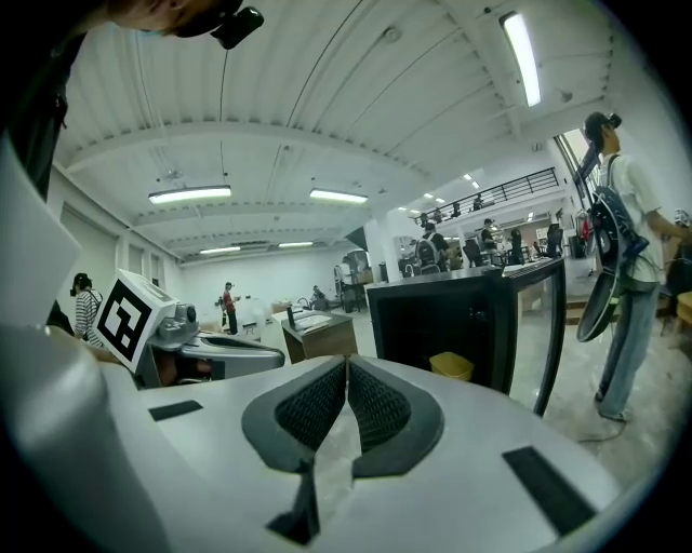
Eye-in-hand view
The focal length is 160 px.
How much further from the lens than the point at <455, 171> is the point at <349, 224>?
8.1 ft
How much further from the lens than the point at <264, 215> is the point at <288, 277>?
6.5 ft
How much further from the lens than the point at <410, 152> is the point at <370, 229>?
8.6 ft
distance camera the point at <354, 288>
15.9 ft
